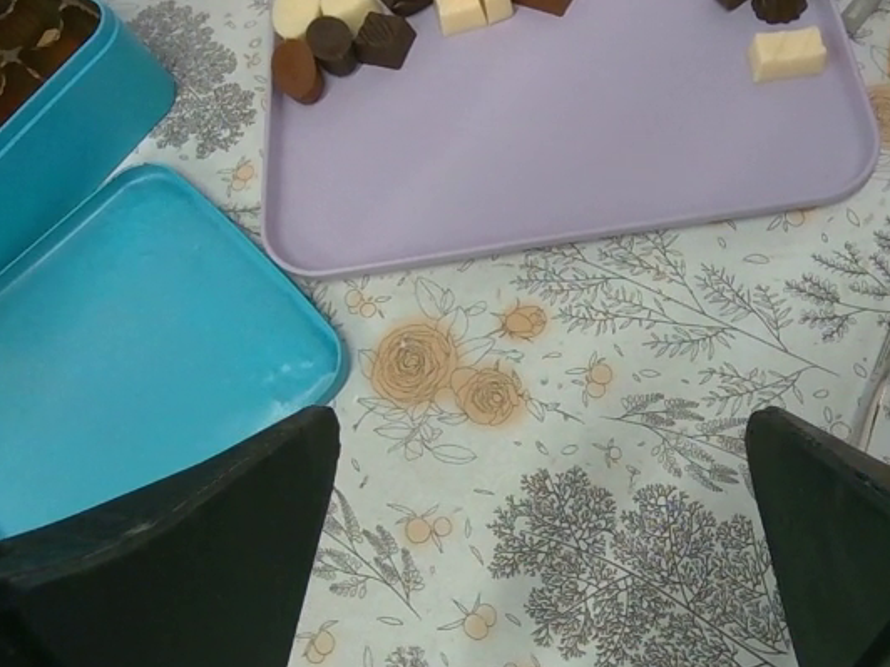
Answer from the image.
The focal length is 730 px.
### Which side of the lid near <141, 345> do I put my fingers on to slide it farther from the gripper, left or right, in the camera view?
right

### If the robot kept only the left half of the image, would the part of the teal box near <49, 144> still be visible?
yes

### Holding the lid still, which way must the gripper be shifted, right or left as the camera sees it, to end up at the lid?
left

